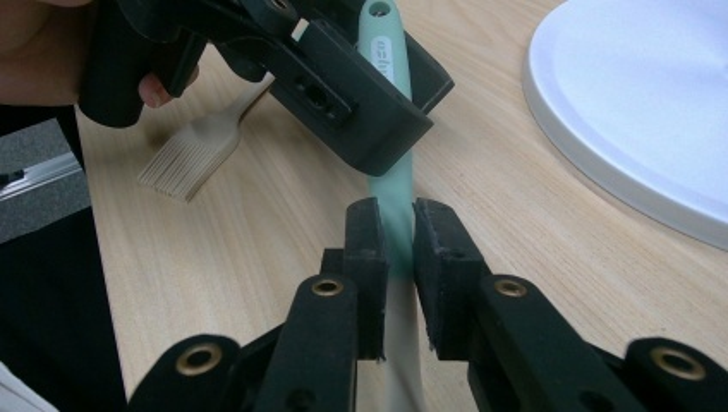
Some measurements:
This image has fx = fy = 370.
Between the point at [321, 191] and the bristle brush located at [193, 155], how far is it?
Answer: 69 mm
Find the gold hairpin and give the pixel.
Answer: not visible
